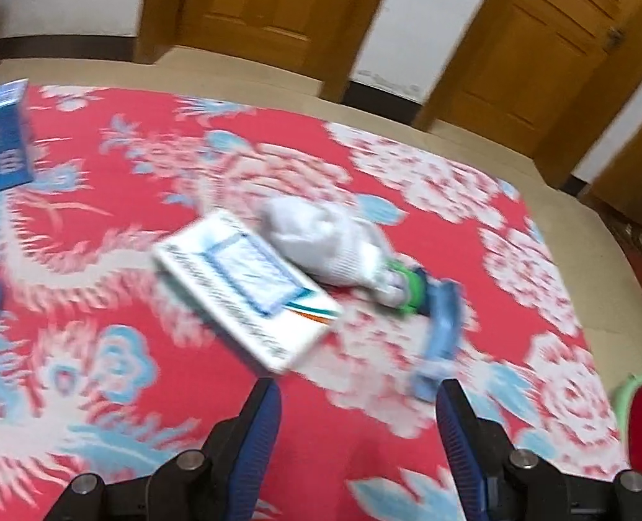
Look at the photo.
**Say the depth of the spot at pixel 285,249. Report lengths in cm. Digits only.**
19.2

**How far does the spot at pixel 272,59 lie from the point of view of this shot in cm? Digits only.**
167.6

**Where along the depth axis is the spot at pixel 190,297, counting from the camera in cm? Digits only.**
19.1

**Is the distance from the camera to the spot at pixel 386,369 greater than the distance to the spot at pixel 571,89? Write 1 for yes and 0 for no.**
0

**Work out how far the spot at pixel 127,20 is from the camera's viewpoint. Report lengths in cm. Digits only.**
128.9

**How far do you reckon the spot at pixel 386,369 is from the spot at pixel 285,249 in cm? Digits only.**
8.3

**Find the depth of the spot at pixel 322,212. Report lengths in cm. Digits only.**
19.1

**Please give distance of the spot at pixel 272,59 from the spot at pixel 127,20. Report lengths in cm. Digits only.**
74.6

